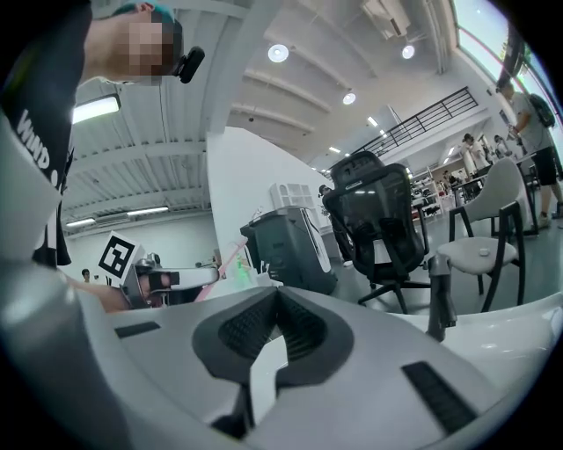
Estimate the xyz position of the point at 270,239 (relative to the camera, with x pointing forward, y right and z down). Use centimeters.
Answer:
(130.6, -9.3, 17.4)

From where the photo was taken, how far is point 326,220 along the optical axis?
120.58 inches

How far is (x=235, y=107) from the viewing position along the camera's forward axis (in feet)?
13.606

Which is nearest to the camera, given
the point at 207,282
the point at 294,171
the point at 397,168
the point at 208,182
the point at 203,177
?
the point at 207,282

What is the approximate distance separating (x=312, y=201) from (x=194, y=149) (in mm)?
2654

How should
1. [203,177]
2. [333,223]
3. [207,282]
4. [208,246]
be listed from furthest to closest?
[208,246] → [203,177] → [333,223] → [207,282]

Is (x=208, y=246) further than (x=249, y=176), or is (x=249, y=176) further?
(x=208, y=246)

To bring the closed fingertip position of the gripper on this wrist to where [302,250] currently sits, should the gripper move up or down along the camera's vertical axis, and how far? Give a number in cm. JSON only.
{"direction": "down", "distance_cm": 21.3}

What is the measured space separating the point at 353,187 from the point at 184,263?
15.573 feet

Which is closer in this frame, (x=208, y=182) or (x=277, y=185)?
(x=208, y=182)

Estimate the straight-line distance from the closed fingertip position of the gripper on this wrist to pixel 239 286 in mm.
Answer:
1052

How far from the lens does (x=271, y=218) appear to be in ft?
4.242

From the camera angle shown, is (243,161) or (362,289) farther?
(243,161)

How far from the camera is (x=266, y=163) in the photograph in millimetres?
3007

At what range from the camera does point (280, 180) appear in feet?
10.052

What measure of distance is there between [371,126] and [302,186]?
620.2 centimetres

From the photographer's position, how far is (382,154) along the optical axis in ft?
14.060

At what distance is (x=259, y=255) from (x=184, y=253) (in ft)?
11.923

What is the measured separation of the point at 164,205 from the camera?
120.87 inches

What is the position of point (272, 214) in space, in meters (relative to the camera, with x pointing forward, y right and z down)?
(1.257, -0.073, -0.076)

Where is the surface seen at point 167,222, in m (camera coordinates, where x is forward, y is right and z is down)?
(3.561, -3.638, 0.026)

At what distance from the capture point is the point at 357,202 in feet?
2.311

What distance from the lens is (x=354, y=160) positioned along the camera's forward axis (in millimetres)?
616

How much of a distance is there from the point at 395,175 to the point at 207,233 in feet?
15.924

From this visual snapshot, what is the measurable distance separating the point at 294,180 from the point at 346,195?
273.9 centimetres

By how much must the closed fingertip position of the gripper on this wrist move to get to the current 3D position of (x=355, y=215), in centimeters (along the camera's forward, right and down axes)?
(65.7, 48.0, -9.2)

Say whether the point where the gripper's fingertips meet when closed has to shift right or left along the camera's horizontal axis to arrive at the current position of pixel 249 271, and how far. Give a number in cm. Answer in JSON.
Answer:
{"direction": "left", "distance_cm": 21.9}
